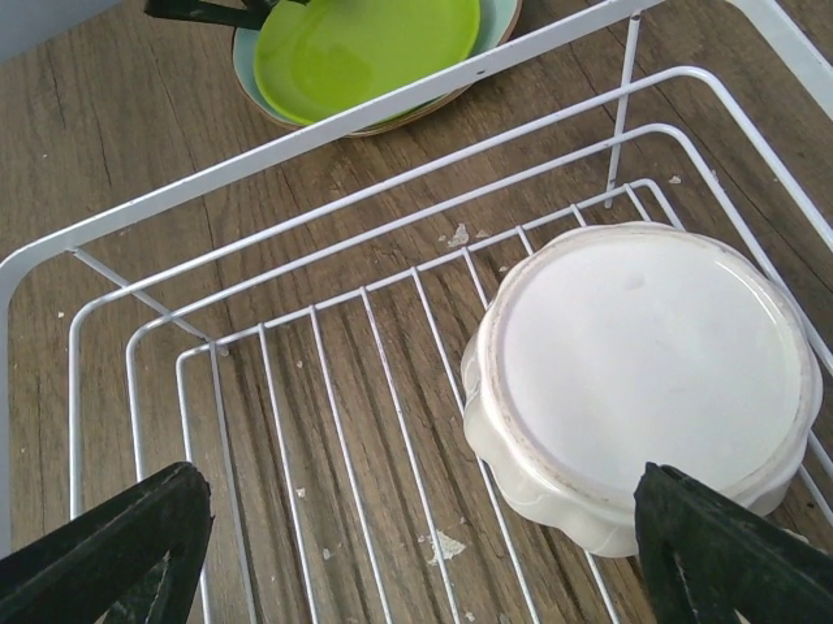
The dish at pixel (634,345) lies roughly 12.7 cm from the fingertips.
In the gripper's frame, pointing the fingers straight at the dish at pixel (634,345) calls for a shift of 8.0 cm right and 2.0 cm down.
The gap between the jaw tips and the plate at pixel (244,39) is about 36.2 cm.
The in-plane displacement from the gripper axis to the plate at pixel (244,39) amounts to 12.5 cm left and 9.5 cm up.
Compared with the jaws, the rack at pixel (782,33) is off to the right.
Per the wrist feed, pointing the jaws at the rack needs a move up.
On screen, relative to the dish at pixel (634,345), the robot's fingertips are lower.
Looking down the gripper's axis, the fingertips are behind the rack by 11.7 cm.
